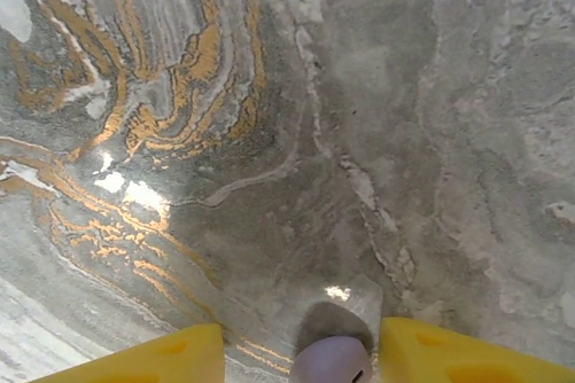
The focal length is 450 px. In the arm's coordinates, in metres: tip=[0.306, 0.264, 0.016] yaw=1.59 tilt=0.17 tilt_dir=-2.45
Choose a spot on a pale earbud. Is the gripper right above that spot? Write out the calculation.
Pale earbud: pixel (332, 372)
Where the gripper would land: (301, 340)
Offset right in the picture ≈ 0.007 m
Offset up in the picture ≈ -0.003 m
Picture right, in the arm's axes = (cos(yaw), sin(yaw)) = (cos(1.59), sin(1.59)) = (-0.019, 1.000)
Picture up, in the arm's axes = (-sin(yaw), cos(yaw)) = (-1.000, -0.019)
Move = offset right × picture right + offset up × picture up = 0.007 × (-0.019, 1.000) + (-0.003) × (-1.000, -0.019) = (0.003, 0.007) m
New position = tip + move = (0.306, 0.264) + (0.003, 0.007) = (0.309, 0.271) m
Distance to move = √(0.003² + 0.007²) = 0.008 m
Lined up (within 0.02 m)? 0.008 < 0.02, so yes
